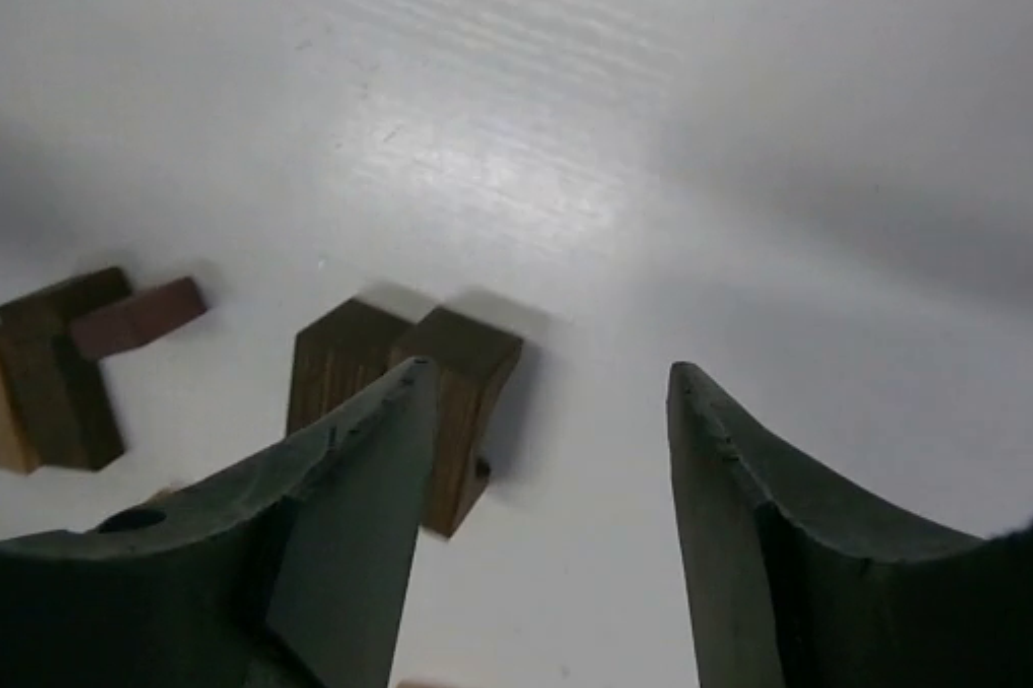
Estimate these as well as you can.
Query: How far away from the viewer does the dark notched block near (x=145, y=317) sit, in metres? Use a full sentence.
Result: The distance between the lens and the dark notched block near (x=145, y=317) is 0.251 metres.
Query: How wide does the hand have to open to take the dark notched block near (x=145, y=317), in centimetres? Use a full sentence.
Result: Width-wise, the dark notched block near (x=145, y=317) comes in at 1.5 centimetres.
